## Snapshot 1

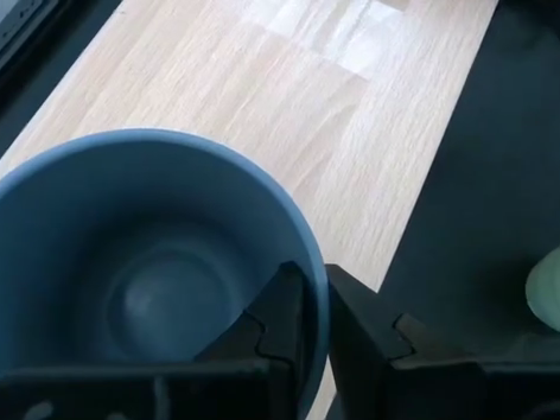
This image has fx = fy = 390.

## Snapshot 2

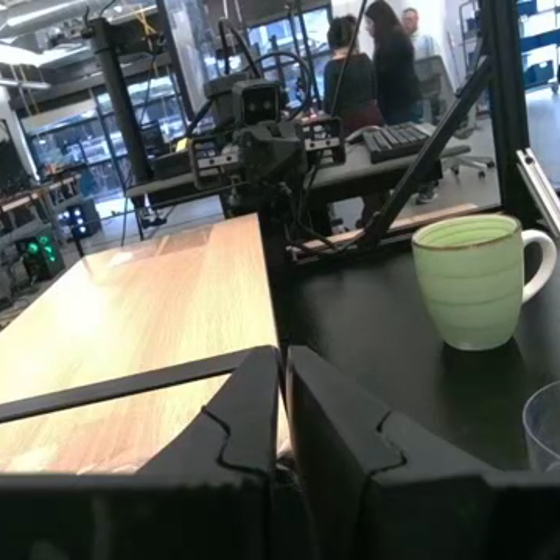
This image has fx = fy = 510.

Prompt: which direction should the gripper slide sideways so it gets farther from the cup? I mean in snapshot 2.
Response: left

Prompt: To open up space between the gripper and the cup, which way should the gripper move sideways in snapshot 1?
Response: right

